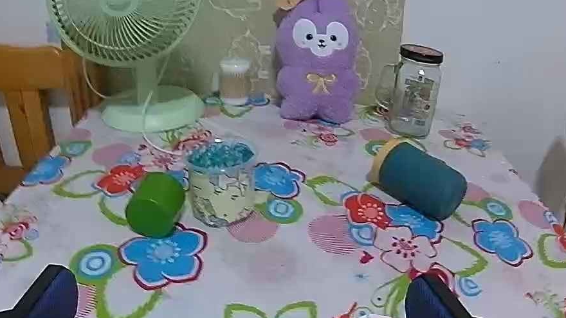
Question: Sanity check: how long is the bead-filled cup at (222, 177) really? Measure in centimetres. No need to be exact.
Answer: It's 9 cm long.

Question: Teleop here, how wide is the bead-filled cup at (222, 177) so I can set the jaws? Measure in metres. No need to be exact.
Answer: Somewhere near 0.06 m.

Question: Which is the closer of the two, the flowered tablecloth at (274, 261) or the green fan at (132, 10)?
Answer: The flowered tablecloth is closer.

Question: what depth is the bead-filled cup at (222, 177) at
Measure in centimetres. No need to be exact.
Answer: The bead-filled cup at (222, 177) sits about 37 cm away.

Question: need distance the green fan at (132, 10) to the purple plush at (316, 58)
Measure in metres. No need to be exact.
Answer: About 0.29 m apart.

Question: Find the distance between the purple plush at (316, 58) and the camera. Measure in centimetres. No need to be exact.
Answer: The camera is 61 cm from the purple plush at (316, 58).

